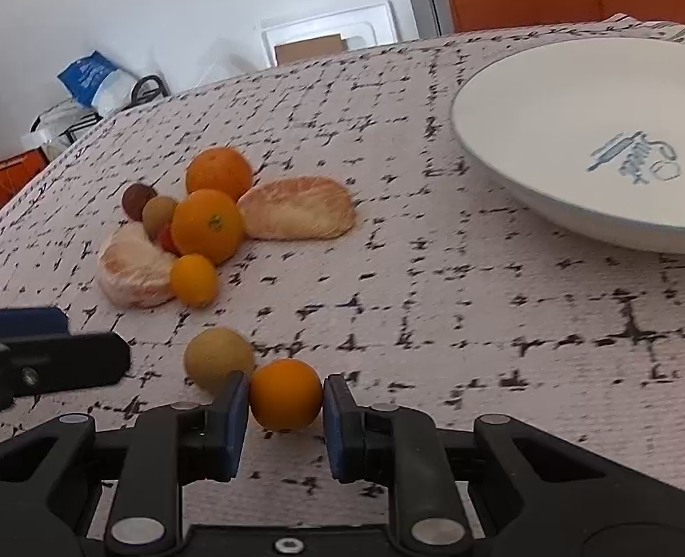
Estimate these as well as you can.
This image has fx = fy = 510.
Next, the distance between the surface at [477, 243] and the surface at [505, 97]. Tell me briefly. It's about 104 millimeters.
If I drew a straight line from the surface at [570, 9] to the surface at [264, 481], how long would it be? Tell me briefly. I'd say 723 millimeters.
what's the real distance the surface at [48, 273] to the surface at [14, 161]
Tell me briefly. I get 2318 millimeters.
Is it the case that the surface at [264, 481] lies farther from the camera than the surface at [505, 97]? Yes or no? No.
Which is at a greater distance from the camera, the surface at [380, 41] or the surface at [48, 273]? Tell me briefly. That's the surface at [380, 41].
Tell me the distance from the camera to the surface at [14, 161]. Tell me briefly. Somewhere near 2077 millimeters.
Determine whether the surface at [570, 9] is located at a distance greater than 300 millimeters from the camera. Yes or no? Yes.
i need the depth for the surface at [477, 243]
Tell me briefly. Approximately 223 millimeters.
